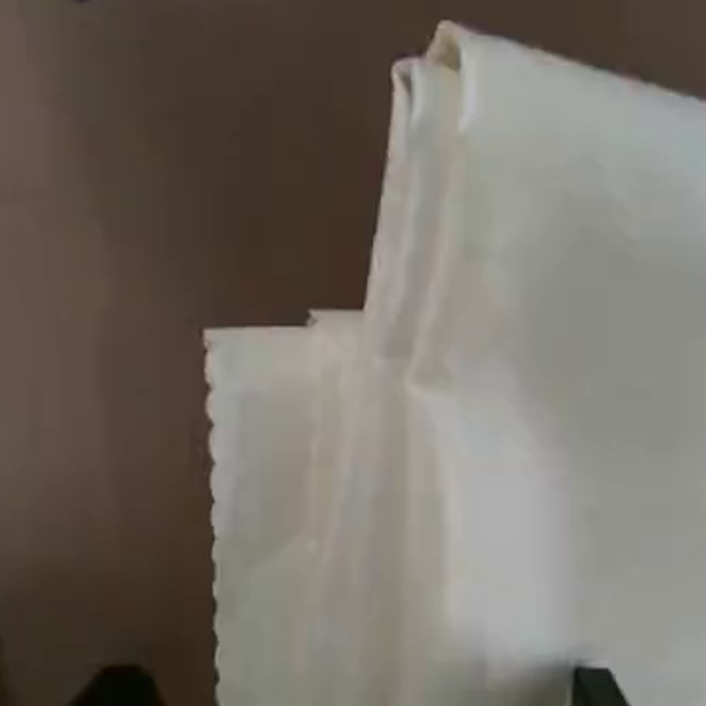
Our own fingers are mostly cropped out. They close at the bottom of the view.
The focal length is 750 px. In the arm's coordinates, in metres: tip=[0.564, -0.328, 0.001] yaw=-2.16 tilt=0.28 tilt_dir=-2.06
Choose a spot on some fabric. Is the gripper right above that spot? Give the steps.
Fabric: pixel (655, 418)
Going straight down, the gripper lands at: (362, 679)
Offset right in the image ≈ 0.060 m
Offset up in the image ≈ 0.054 m
Image right, in the arm's axes = (cos(yaw), sin(yaw)) = (cos(-2.16), sin(-2.16)) = (-0.556, -0.831)
Image up, in the arm's axes = (-sin(yaw), cos(yaw)) = (0.831, -0.556)
Move = offset right × image right + offset up × image up = 0.060 × (-0.556, -0.831) + 0.054 × (0.831, -0.556) = (0.012, -0.080) m
Goal = tip + move = (0.564, -0.328) + (0.012, -0.080) = (0.576, -0.408) m
Length of the move = √(0.012² + (-0.080)²) = 0.081 m
Lined up (within 0.02 m)? 0.081 ≥ 0.02, so no
